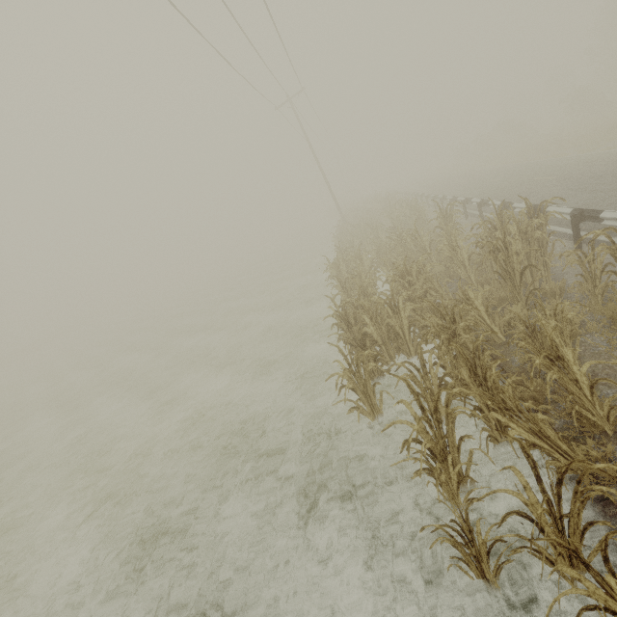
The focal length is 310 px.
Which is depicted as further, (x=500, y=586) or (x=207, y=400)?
(x=207, y=400)

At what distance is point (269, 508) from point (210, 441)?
3137mm

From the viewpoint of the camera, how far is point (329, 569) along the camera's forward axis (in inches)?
154

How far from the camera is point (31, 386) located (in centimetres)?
2519

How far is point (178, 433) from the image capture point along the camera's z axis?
873cm

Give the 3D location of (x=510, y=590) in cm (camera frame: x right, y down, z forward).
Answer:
(198, 277, 303)

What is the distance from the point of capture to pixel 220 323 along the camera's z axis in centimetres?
1891

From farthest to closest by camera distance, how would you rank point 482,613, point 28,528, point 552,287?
point 28,528
point 552,287
point 482,613

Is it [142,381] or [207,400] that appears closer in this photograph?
[207,400]

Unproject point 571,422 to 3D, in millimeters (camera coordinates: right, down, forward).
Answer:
(3316, 1442, 3895)

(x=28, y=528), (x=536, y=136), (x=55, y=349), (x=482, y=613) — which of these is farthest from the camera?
(x=55, y=349)

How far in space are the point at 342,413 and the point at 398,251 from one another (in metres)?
6.78

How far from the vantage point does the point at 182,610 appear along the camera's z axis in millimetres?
4211

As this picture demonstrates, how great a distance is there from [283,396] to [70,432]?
10.3 meters

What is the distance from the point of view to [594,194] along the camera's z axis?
10109 mm

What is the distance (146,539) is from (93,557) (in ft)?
3.85

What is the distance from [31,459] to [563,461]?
16.0 m

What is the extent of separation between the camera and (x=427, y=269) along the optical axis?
7.46m

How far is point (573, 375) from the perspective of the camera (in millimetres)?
3342

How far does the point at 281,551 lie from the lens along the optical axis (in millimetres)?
4367

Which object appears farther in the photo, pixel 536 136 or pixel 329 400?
pixel 536 136

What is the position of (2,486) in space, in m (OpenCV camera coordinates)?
(-10.37, 6.03, 10.45)

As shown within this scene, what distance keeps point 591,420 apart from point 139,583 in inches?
269
